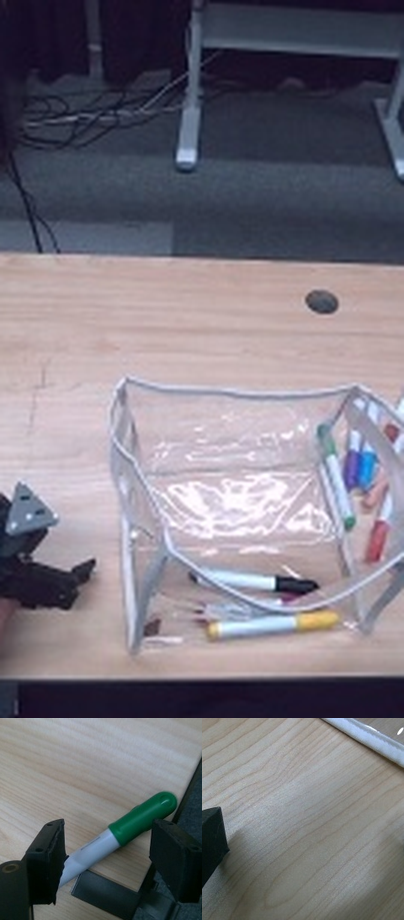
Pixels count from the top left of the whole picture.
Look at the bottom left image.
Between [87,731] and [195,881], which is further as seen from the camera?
[87,731]

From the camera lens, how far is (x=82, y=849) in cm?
12.3

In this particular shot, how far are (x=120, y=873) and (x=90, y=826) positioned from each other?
3.9 cm

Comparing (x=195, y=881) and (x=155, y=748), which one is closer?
(x=195, y=881)

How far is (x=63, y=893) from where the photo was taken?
0.127m

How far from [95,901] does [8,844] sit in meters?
0.074

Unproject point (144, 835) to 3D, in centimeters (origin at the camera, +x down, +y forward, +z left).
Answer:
(1.2, 13.1, -3.0)

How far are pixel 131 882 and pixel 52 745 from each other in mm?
114

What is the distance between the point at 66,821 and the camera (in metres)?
0.131

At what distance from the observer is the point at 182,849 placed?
0.072 metres

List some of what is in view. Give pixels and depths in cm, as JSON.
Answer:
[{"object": "green-capped marker", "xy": [125, 833], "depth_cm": 12.0}]

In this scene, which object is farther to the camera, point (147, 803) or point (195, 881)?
point (147, 803)

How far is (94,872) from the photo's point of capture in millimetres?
129

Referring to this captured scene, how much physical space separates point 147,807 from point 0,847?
106 mm

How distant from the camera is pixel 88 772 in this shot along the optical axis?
13.2cm

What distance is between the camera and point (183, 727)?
134 millimetres

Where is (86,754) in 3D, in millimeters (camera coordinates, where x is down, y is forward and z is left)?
(-47, 133, 11)

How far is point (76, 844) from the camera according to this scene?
0.130 m
